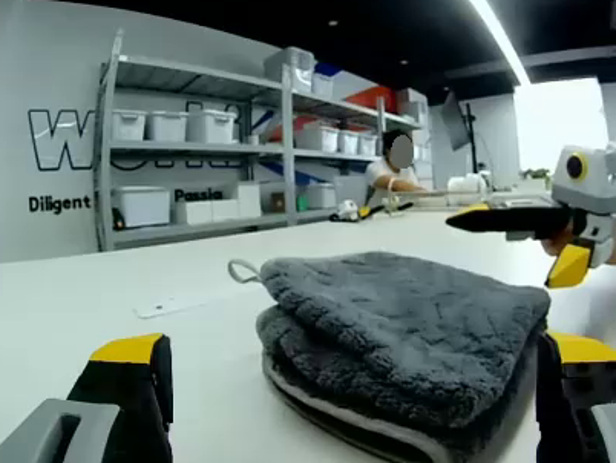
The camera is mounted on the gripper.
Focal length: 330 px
(1) Please estimate how far the spot at pixel x=448, y=105 lies from the spot at pixel x=561, y=49. Use metres. Tell me briefly.
Solution: Roughly 3.53m in a straight line.
(2) How far would I have to move to get from the spot at pixel x=578, y=253 to the spot at pixel x=92, y=54 in a straight line (metres)? Tell me briefly.
Solution: Estimated: 3.01m.
(3) the spot at pixel x=561, y=49 vs the spot at pixel x=578, y=253, which is further away
Tell me briefly.
Solution: I'd go with the spot at pixel x=561, y=49.
(4) Next: the spot at pixel x=606, y=45 or the spot at pixel x=92, y=54, which is closer to the camera? Tell me briefly.
Solution: That would be the spot at pixel x=92, y=54.
(5) Depth order question: does the spot at pixel x=569, y=109 come after the spot at pixel x=127, y=232 going away from the camera?
Solution: yes
(6) Estimate depth: the spot at pixel x=448, y=105. Use metres. Tell me briefly.
Solution: It's roughly 2.11m from the lens.
